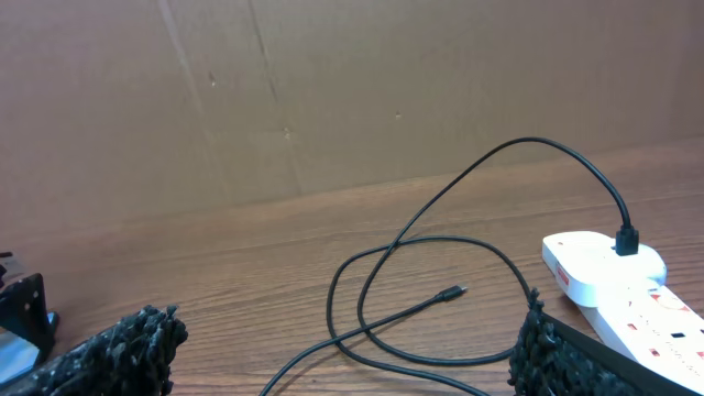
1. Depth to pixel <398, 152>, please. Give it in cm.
Pixel <398, 152> sits about 61.3 cm away.
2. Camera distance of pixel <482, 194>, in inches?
Somewhere near 20.7 in.
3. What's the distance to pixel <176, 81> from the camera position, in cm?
Depth: 59.6 cm.
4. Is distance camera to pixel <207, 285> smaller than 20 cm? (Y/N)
N
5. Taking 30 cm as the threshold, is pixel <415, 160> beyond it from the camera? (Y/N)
Y
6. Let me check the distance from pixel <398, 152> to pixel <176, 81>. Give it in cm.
They're about 39.3 cm apart.
